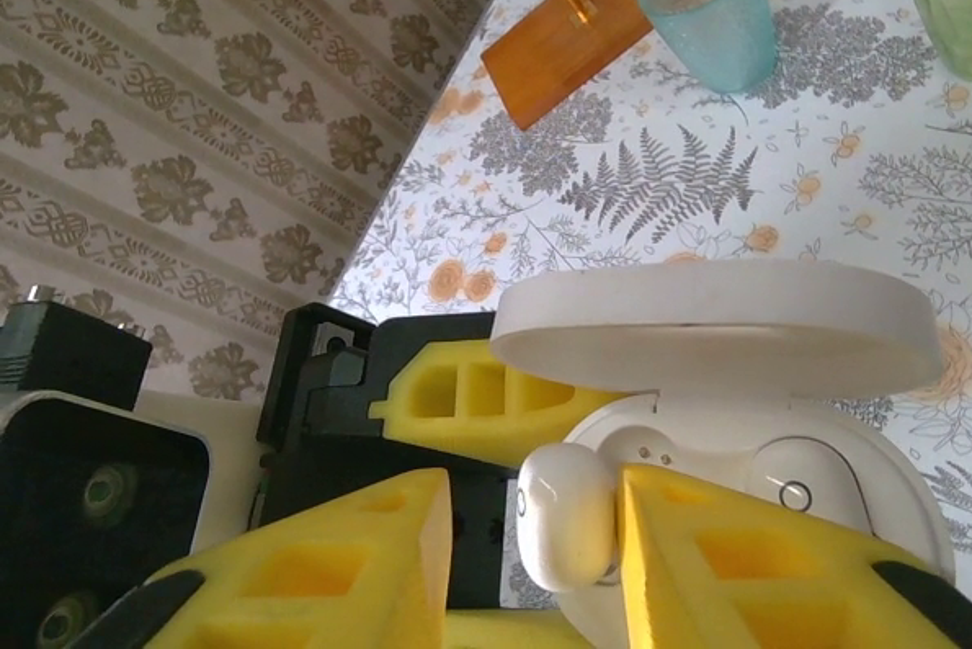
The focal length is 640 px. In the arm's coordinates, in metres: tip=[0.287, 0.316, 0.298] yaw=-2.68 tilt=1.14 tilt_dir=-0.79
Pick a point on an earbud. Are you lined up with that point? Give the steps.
Earbud: pixel (564, 517)
Going straight down, the gripper lands at: (535, 499)
Offset right in the image: about 0.004 m
Offset up in the image: about -0.003 m
Image right, in the arm's axes = (cos(yaw), sin(yaw)) = (cos(-2.68), sin(-2.68)) = (-0.895, -0.445)
Image up, in the arm's axes = (-sin(yaw), cos(yaw)) = (0.445, -0.895)
Move = offset right * image right + offset up * image up = 0.004 * (-0.895, -0.445) + (-0.003) * (0.445, -0.895) = (-0.005, 0.001) m
Target = tip + move = (0.287, 0.316) + (-0.005, 0.001) = (0.282, 0.317) m
Distance to move = sqrt((-0.005)^2 + 0.001^2) = 0.005 m
Lined up (within 0.02 m)? 0.005 < 0.02, so yes
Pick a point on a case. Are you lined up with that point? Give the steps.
Case: pixel (850, 478)
Going straight down, the gripper lands at: (535, 499)
Offset right in the image: about 0.040 m
Offset up in the image: about 0.000 m
Image right, in the arm's axes = (cos(yaw), sin(yaw)) = (cos(-2.68), sin(-2.68)) = (-0.895, -0.445)
Image up, in the arm's axes = (-sin(yaw), cos(yaw)) = (0.445, -0.895)
Move = offset right * image right + offset up * image up = 0.040 * (-0.895, -0.445) + 0.000 * (0.445, -0.895) = (-0.036, -0.018) m
Target = tip + move = (0.287, 0.316) + (-0.036, -0.018) = (0.251, 0.298) m
Distance to move = sqrt((-0.036)^2 + (-0.018)^2) = 0.040 m
Lined up (within 0.02 m)? 0.040 >= 0.02, so no
